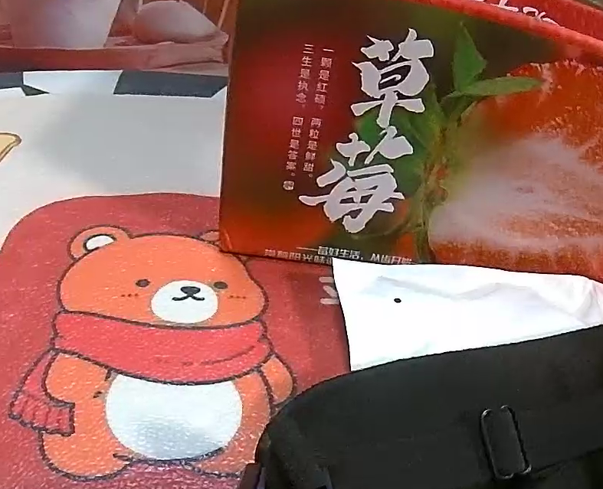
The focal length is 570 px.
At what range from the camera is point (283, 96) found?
0.697ft

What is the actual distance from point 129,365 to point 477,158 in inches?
6.17

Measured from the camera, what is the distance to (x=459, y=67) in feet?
0.662

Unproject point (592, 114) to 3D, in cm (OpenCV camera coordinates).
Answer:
(11.7, -5.7, 20.7)

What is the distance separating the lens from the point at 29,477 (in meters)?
0.151

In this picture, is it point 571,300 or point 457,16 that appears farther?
point 571,300

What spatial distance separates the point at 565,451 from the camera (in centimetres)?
15.6

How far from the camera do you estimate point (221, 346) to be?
209 millimetres

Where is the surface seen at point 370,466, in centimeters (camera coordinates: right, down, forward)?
(2.0, 6.2, 15.1)

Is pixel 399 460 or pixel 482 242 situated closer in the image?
pixel 399 460

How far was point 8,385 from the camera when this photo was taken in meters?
0.179

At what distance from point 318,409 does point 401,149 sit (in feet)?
0.366

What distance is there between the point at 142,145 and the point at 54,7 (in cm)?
33.3

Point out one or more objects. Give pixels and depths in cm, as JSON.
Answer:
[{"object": "black sleep mask", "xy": [548, 438], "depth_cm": 15.8}, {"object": "flat white cloth", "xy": [455, 308], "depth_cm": 22.2}, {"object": "strawberry-printed box", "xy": [516, 148], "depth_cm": 21.9}]

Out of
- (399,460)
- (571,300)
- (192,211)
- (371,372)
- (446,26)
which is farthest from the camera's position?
(192,211)

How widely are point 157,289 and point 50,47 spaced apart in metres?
0.469

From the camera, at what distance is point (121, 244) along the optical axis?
0.253m

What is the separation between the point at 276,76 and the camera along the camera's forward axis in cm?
20.8
